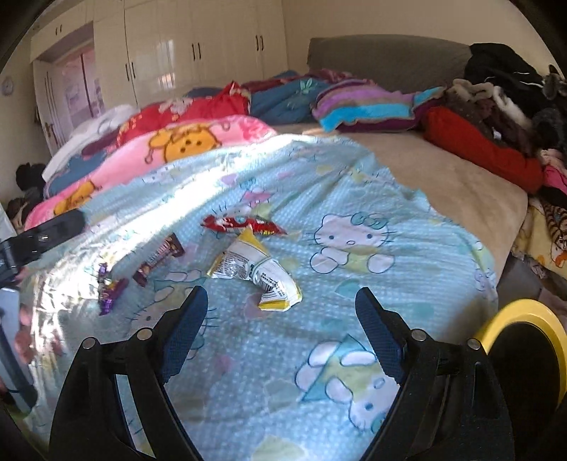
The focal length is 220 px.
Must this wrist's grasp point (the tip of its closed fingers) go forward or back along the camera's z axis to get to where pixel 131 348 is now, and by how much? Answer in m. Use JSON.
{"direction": "back", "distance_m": 0.070}

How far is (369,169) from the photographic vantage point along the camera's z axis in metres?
0.400

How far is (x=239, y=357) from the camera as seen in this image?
159 mm

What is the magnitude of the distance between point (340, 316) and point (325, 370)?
0.054 m

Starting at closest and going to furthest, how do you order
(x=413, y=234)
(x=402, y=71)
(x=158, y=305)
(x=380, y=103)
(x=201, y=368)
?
(x=201, y=368)
(x=158, y=305)
(x=413, y=234)
(x=380, y=103)
(x=402, y=71)

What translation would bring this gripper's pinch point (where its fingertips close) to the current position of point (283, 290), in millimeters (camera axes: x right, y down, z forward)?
(0, 13, 53)

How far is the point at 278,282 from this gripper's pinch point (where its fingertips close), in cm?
5.4

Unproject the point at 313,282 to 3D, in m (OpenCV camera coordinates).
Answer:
(0.032, 0.050, 0.217)

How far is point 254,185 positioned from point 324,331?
0.262 m

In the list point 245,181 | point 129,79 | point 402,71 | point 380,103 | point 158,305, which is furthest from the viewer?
point 129,79

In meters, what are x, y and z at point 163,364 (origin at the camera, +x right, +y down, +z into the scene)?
(-0.043, 0.048, 0.060)

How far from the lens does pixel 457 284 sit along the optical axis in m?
0.182

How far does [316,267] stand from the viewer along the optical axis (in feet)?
0.763

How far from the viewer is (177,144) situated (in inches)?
19.07

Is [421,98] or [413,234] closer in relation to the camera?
[413,234]

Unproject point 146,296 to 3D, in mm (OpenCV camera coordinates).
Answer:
(-157, 74, 210)

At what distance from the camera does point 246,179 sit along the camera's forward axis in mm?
362

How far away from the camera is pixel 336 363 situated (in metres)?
0.148

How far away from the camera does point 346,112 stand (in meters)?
0.571

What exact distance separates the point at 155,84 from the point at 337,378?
283.0cm

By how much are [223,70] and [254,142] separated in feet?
7.853

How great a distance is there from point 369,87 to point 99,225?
0.896 meters

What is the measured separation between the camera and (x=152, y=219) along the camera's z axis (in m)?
0.322

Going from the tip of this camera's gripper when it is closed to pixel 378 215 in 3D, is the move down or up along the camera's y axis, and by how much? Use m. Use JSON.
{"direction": "up", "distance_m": 0.060}

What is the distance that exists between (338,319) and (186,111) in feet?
2.623

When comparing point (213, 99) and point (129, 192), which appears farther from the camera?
point (213, 99)

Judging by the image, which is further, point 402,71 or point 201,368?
point 402,71
